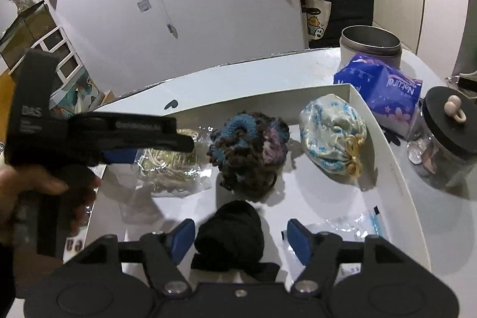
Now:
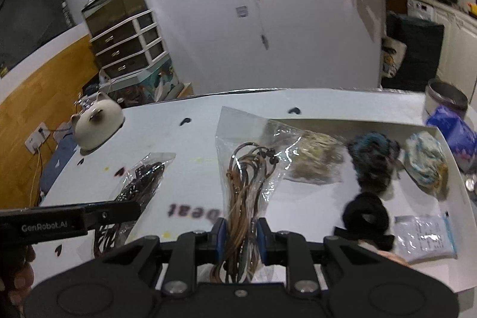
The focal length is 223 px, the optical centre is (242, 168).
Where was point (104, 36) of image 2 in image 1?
[18, 66]
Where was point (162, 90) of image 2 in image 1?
[82, 106]
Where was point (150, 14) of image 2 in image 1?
[58, 31]
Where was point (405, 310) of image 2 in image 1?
on the gripper
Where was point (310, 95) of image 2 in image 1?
[193, 81]
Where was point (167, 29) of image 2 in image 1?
[77, 41]
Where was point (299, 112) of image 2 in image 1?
[177, 105]
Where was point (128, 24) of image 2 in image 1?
[37, 48]
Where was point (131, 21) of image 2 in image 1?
[39, 45]
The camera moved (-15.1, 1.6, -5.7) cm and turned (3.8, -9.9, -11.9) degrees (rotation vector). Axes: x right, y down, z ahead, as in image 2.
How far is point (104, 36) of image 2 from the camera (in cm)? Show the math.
Match in image 1: (18, 66)
Lens distortion: too large to triangulate
Depth by eye ≈ 83.3 cm
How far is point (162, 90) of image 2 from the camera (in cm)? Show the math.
Match in image 1: (82, 106)
Lens distortion: too large to triangulate
Depth by eye ≈ 111.2 cm
